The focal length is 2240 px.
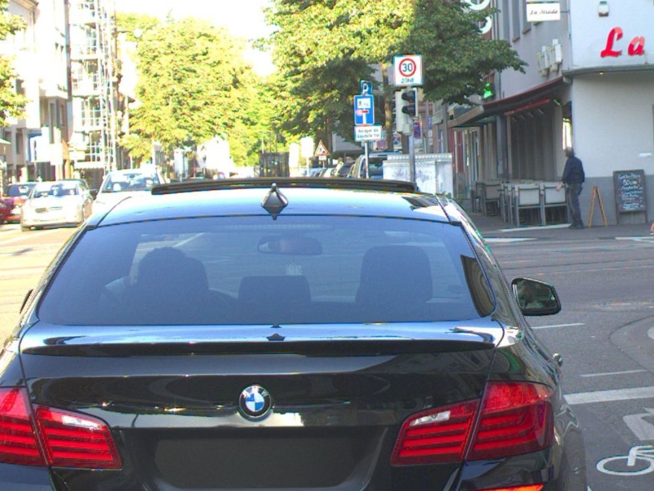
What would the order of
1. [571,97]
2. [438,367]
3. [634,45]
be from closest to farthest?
1. [438,367]
2. [634,45]
3. [571,97]

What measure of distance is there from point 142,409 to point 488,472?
0.91m

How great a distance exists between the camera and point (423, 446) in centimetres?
577

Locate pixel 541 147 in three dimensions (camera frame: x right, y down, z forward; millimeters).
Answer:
(5797, -2638, 60350)

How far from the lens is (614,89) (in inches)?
1833

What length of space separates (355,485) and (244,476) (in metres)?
0.29

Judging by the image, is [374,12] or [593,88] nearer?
[593,88]

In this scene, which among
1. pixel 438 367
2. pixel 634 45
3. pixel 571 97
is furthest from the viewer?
pixel 571 97

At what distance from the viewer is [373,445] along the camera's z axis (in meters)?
5.77

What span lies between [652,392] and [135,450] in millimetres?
8759

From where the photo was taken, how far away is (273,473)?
19.0ft

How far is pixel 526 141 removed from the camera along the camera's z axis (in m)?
64.7

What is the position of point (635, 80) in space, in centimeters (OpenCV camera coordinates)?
(643, -340, 4652)

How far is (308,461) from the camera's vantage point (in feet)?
19.2

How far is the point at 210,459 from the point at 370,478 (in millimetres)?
444

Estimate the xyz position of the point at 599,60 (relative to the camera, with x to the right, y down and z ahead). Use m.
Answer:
(5.69, -3.81, 46.54)

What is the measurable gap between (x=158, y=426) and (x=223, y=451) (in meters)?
0.18

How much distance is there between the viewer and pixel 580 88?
4917 cm

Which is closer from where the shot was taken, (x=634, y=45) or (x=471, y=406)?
(x=471, y=406)

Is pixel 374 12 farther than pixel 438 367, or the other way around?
pixel 374 12

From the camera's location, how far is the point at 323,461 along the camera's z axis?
5.85 m

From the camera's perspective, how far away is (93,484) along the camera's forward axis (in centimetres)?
575

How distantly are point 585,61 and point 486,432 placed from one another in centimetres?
4270
